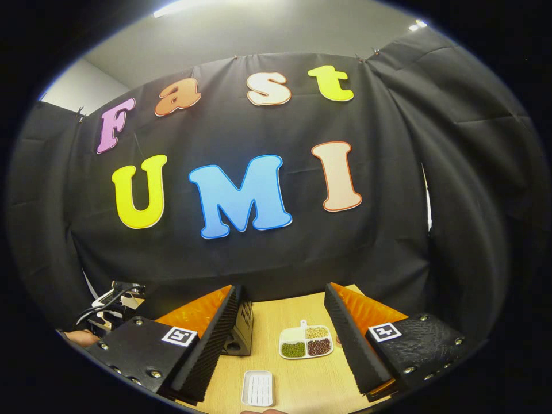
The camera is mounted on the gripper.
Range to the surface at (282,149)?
62.1 centimeters
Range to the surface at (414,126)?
53.5 centimeters
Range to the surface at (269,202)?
62.3 centimeters
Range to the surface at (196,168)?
59.6 centimeters
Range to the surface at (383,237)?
63.4 centimeters
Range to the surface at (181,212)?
59.6 centimeters
